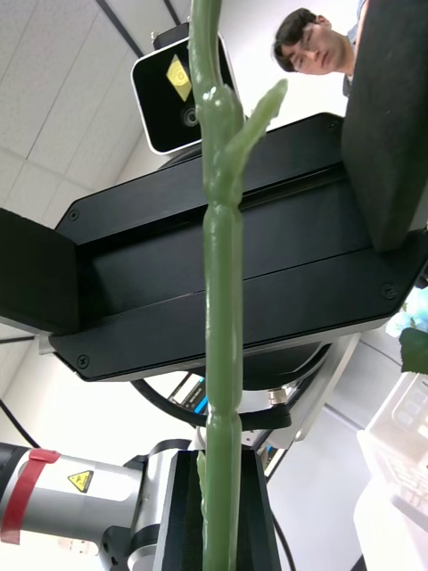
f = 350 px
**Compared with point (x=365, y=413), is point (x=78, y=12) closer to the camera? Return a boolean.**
True

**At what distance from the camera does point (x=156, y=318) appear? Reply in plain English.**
10cm.

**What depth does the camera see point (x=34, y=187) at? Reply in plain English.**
204cm, roughly.

